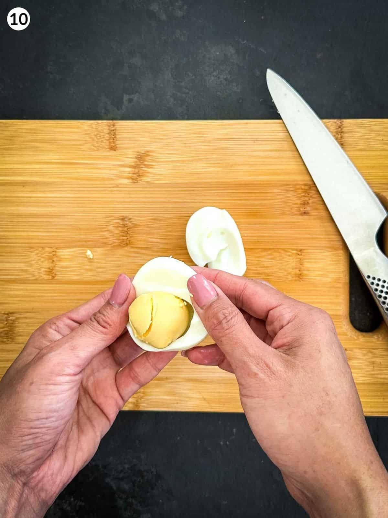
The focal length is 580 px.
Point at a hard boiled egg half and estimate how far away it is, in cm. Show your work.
Location: (164, 308)
Edges: (160, 257), (169, 350)
Span in the image = √((169 - 160)² + (350 - 257)²) = 93 px
Physical span ≈ 5.4 cm
Distance from the camera = focal length × physical span / span in the image = 580 × 5.4 / 93 = 33.7 cm
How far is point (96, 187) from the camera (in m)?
0.437
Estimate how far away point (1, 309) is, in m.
0.436
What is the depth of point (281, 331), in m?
0.345
